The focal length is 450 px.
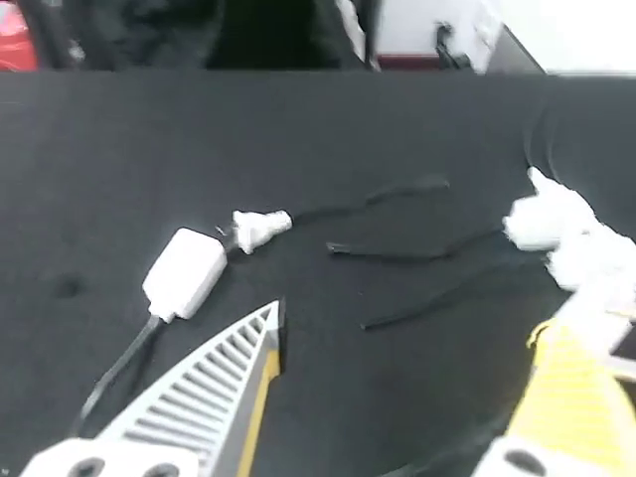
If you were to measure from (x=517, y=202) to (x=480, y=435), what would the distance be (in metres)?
0.191

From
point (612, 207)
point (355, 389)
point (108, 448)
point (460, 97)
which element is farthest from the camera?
point (460, 97)

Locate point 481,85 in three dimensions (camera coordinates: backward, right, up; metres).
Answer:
(-0.487, 0.187, 0.157)

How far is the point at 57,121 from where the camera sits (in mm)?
406

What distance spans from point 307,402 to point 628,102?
1.558 ft

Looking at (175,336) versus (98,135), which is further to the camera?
(98,135)

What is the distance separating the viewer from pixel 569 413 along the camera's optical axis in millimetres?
90

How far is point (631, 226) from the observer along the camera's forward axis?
0.362 m

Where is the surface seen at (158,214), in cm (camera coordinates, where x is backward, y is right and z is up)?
(-34.0, -11.2, 1.4)

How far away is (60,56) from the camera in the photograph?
61.2 cm

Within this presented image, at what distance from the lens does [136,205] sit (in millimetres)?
345

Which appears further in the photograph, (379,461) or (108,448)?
(379,461)

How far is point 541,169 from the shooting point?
1.309ft

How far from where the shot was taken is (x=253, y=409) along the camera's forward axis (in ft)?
0.316

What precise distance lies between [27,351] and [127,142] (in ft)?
0.640

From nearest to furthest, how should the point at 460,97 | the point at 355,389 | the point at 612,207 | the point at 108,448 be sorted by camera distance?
the point at 108,448 < the point at 355,389 < the point at 612,207 < the point at 460,97

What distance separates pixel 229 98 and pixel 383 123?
0.152m

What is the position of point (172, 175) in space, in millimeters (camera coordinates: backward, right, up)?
(-369, -110, 47)

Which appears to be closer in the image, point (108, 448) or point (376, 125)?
point (108, 448)

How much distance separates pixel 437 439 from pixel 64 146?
14.20 inches

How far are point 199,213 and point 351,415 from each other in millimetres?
183

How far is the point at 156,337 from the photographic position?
27.5cm

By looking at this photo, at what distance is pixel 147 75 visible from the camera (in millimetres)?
463
